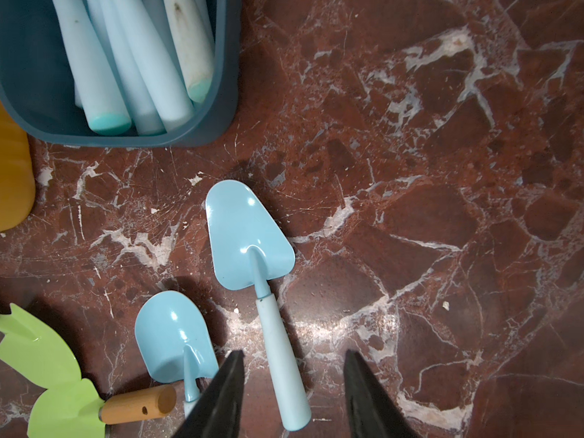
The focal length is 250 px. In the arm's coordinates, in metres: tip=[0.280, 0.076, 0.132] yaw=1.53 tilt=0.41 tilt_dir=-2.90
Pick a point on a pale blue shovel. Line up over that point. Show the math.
Pale blue shovel: pixel (172, 338)
Spot straight below the gripper: (312, 269)
Gap right in the image ≈ -0.133 m
Gap up in the image ≈ -0.067 m
Image right, in the arm's axes = (cos(yaw), sin(yaw)) = (cos(1.53), sin(1.53)) = (0.041, 0.999)
Image up, in the arm's axes = (-sin(yaw), cos(yaw)) = (-0.999, 0.041)
Move = gap right × image right + gap up × image up = -0.133 × (0.041, 0.999) + (-0.067) × (-0.999, 0.041) = (0.061, -0.136) m
Target = tip + move = (0.280, 0.076) + (0.061, -0.136) = (0.341, -0.060) m
Distance to move = √(0.061² + (-0.136)²) = 0.149 m
Already lined up (within 0.02 m)? 0.149 ≥ 0.02, so no
